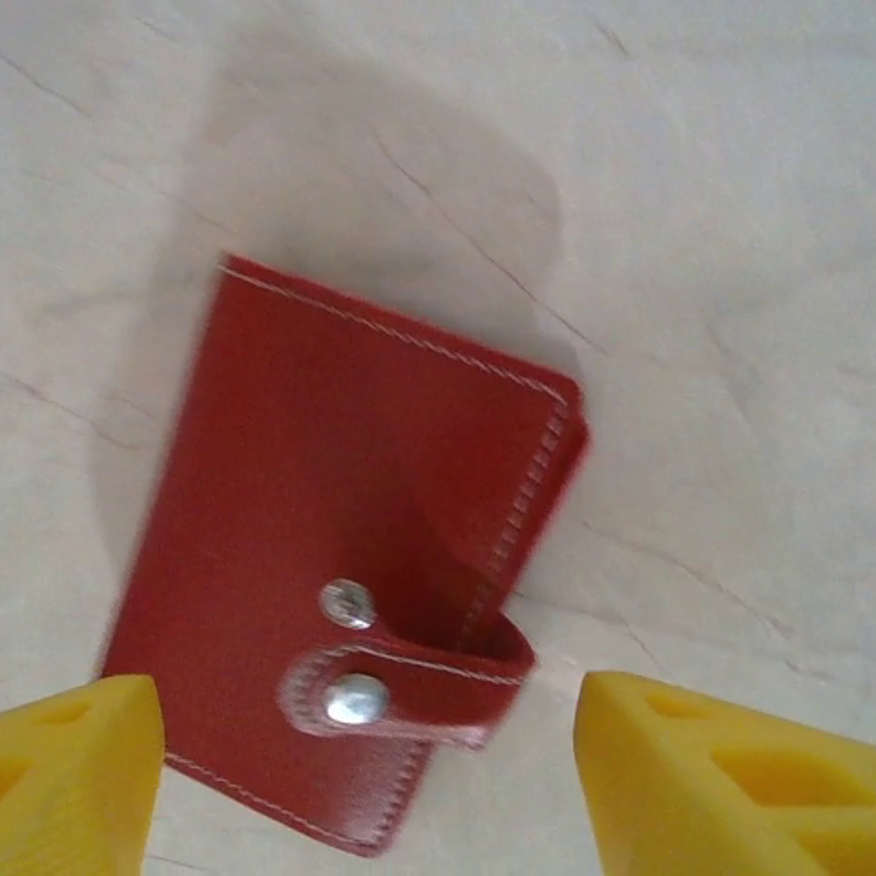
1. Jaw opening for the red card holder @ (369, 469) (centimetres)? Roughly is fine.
7cm.
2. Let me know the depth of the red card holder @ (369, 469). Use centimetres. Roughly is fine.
13cm.
